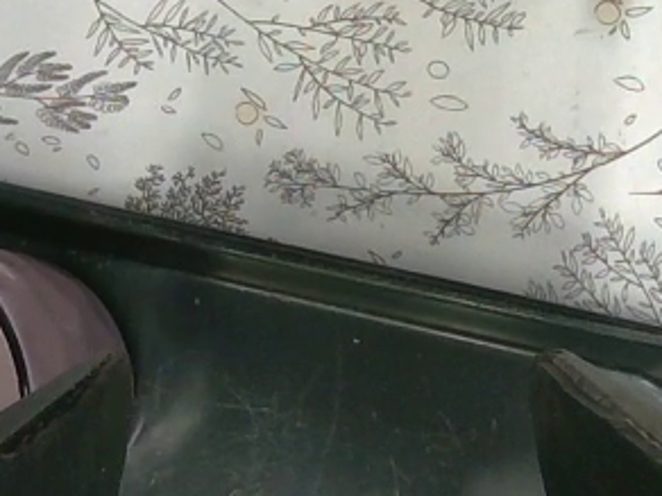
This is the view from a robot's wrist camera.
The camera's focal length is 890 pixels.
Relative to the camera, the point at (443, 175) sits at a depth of 27.8 centimetres.
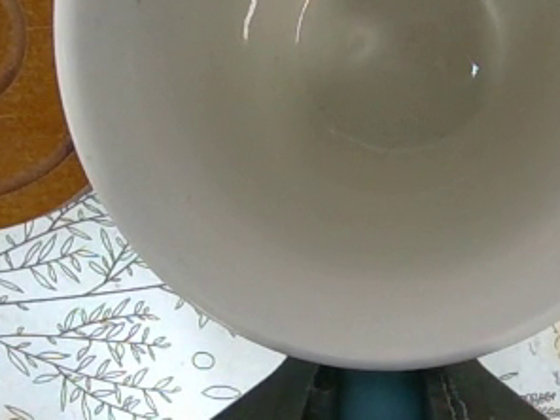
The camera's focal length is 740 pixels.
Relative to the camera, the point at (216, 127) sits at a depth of 11.9 centimetres.
